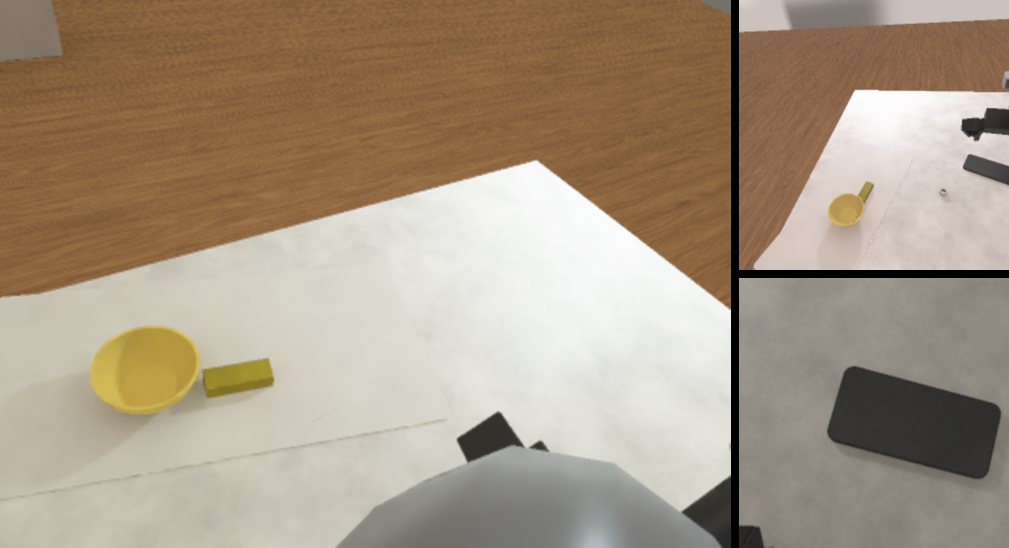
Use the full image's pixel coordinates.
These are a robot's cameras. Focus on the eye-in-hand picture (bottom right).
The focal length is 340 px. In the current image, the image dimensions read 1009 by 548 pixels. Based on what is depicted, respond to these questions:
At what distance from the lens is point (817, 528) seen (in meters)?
0.285

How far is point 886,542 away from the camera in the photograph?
0.921ft

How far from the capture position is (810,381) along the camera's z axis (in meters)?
0.314

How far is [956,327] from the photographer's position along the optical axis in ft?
1.057

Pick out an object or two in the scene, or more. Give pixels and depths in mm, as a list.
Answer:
- phone (914, 423): 295 mm
